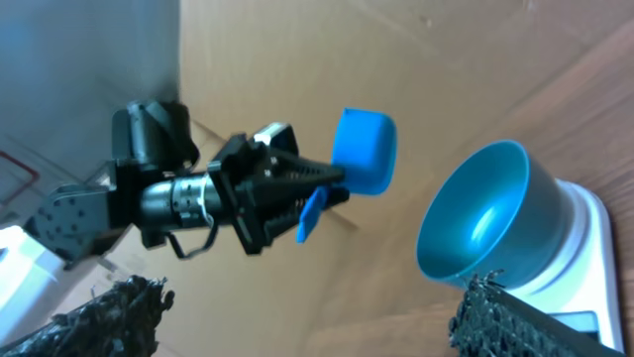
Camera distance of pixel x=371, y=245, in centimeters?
85.6 cm

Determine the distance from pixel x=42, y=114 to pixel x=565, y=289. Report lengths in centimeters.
225.4 cm

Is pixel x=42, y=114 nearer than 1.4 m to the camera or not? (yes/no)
no

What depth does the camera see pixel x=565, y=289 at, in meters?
0.270 m

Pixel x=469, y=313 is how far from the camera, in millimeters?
93 mm

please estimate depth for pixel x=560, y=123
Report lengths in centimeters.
42.4 cm

